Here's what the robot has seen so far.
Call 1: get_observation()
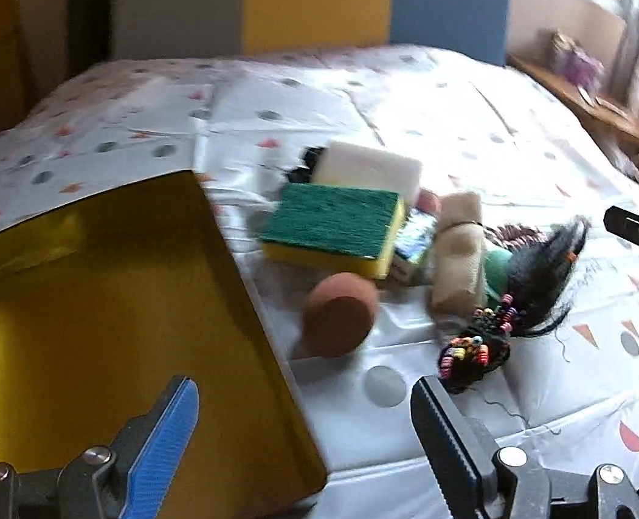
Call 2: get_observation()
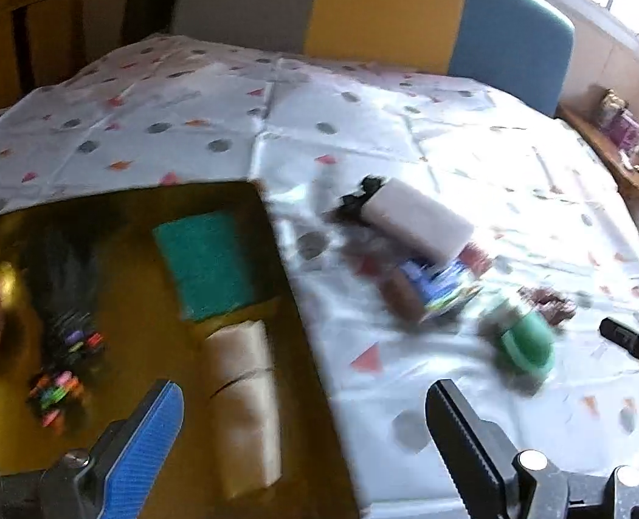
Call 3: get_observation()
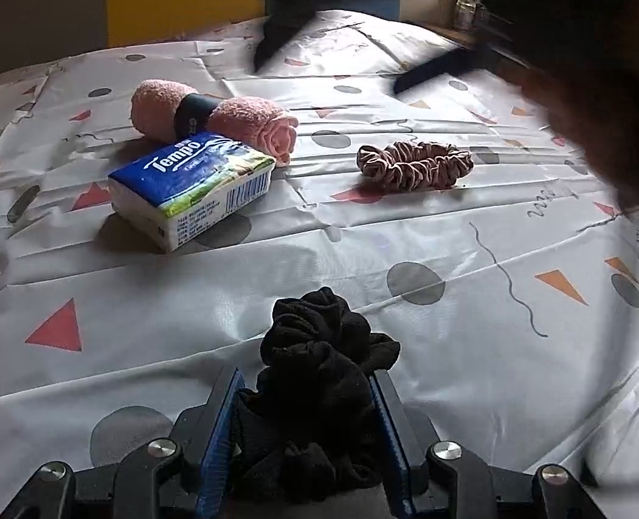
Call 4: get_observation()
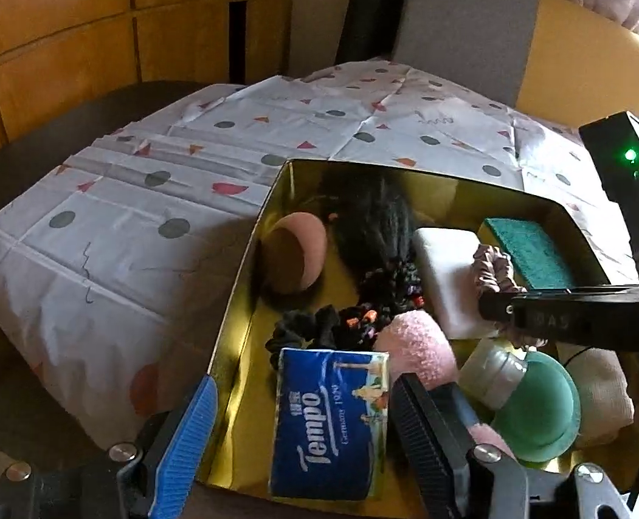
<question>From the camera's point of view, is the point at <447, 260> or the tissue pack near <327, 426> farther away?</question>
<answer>the point at <447, 260></answer>
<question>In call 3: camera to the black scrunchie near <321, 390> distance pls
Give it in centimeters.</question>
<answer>approx. 9.8 centimetres</answer>
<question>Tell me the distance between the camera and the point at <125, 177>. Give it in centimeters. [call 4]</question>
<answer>approx. 38.6 centimetres</answer>
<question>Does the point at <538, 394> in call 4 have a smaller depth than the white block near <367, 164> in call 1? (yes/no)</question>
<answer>yes</answer>
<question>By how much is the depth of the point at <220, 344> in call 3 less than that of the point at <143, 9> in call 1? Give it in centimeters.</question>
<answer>62.7 centimetres</answer>
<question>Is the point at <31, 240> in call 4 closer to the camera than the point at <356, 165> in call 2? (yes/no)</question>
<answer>yes</answer>
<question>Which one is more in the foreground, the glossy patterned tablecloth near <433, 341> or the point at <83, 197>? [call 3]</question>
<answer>the glossy patterned tablecloth near <433, 341></answer>
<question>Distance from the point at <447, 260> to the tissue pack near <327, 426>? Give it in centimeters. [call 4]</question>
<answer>approx. 16.0 centimetres</answer>
